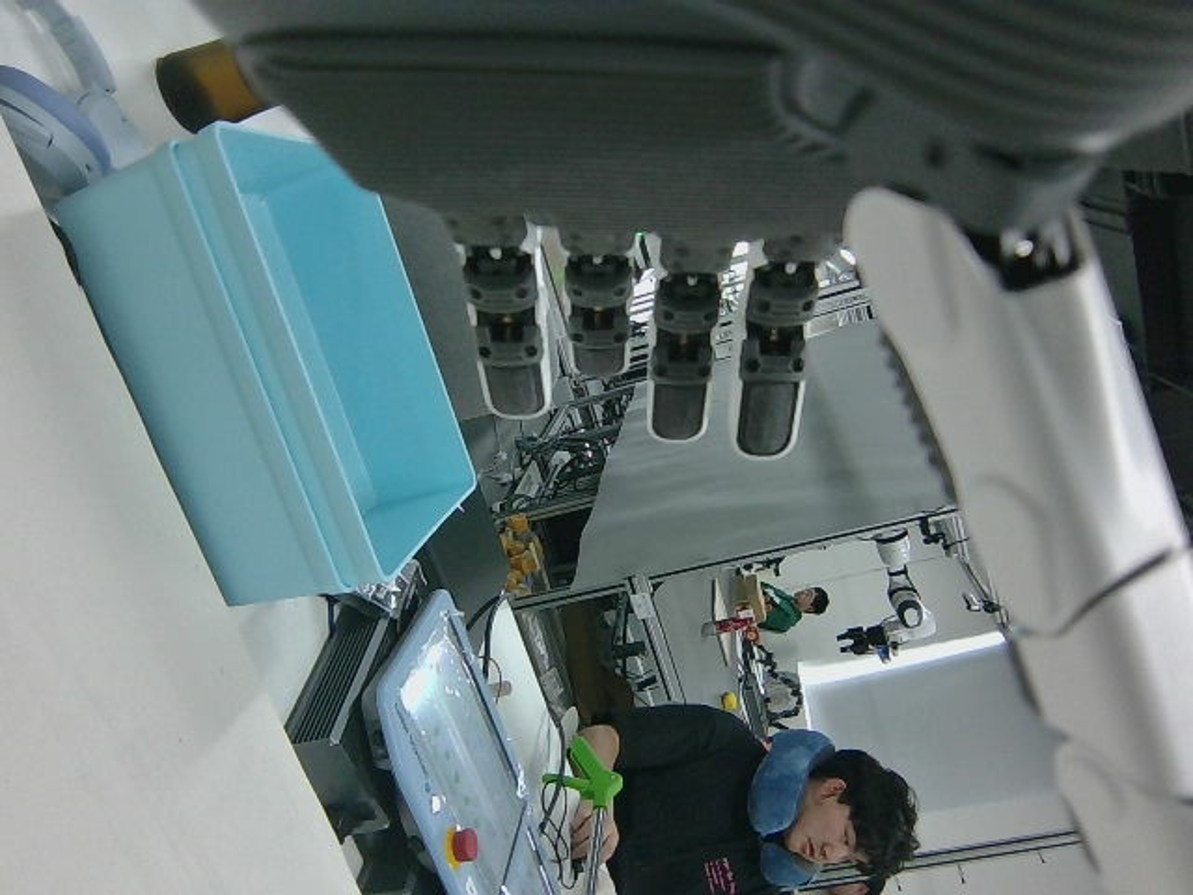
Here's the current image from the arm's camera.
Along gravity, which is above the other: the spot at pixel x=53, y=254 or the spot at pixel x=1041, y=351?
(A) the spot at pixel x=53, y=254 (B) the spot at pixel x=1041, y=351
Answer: (B)
